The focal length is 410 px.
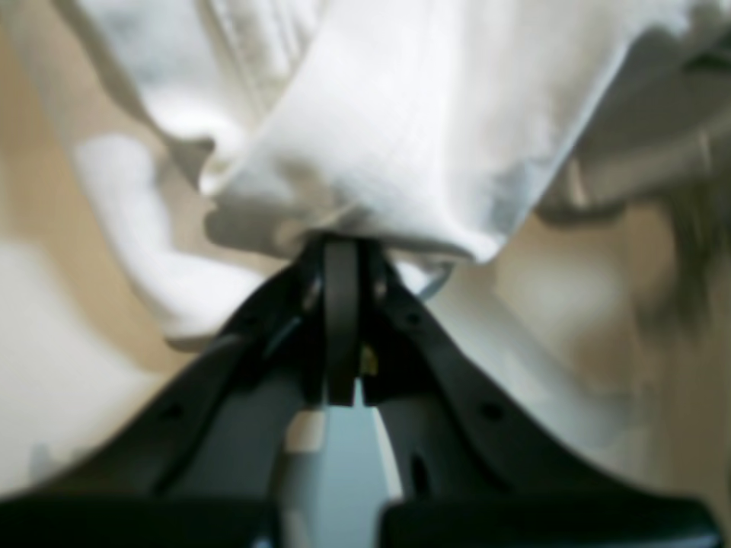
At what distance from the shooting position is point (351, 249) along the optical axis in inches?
4.28

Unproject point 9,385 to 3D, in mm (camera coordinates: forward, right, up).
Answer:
(108, -100, -31)

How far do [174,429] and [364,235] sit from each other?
0.234 feet

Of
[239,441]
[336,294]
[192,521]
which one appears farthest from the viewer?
[336,294]

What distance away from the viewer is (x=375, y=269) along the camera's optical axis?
0.102 meters

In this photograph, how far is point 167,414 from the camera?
62 mm

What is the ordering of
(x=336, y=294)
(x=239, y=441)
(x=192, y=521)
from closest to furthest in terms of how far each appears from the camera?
(x=192, y=521), (x=239, y=441), (x=336, y=294)

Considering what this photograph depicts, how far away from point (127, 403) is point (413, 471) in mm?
88

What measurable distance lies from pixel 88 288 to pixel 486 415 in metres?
0.114

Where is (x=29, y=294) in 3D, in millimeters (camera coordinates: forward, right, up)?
(111, -96, -6)

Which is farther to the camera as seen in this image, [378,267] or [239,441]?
[378,267]

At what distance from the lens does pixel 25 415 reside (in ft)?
0.359

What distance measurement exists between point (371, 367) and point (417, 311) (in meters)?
0.020

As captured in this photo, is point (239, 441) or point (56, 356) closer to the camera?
point (239, 441)

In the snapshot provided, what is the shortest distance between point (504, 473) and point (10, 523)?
0.055 metres

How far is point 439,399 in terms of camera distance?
7.0cm

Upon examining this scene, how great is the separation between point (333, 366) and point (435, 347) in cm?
3.0

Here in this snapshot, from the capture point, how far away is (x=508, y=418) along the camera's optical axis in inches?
2.55

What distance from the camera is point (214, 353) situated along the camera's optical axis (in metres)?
0.075

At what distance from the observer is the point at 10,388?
0.356 feet

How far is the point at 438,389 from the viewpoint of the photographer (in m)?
0.070

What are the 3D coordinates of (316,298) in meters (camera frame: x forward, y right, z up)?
(0.097, -0.012, -0.006)
